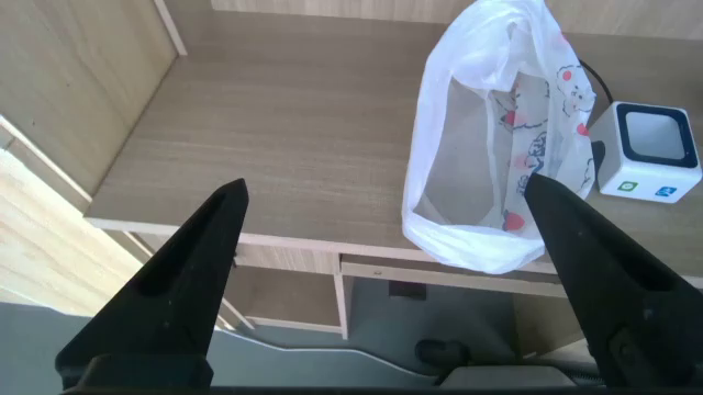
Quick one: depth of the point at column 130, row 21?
0.48 metres
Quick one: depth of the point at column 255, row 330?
1.05 metres
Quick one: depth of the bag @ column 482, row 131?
0.51 metres
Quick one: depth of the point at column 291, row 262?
0.52 metres
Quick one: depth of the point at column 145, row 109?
0.53 metres
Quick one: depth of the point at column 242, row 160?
0.48 metres
